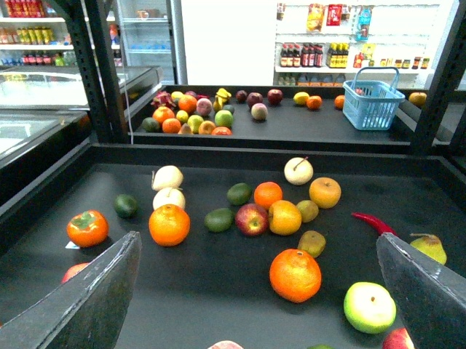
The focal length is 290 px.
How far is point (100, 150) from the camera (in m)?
1.034
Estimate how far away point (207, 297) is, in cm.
57.7
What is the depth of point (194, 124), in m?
1.276
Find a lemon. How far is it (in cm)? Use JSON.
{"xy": [285, 217], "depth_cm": 70.7}
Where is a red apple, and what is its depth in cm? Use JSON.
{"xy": [251, 219], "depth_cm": 70.8}
